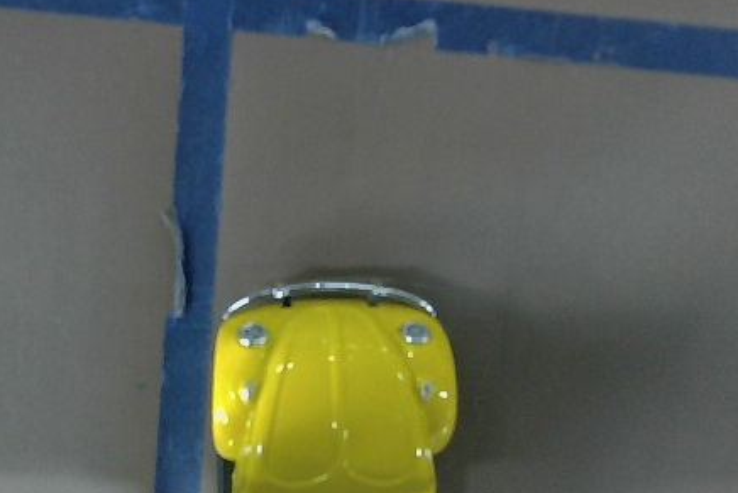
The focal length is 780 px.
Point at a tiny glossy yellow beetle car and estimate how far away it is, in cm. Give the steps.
Position in the image: (334, 383)
Edge pixels: (232, 471), (434, 471)
Size in the image = 434 − 232 = 202 px
Actual size ≈ 3.7 cm
Depth = focal length × actual size ÷ size in the image = 780 × 3.7 ÷ 202 = 14.3 cm
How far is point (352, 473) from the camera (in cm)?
14.3
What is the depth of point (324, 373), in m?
0.147
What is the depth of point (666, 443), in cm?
17.9
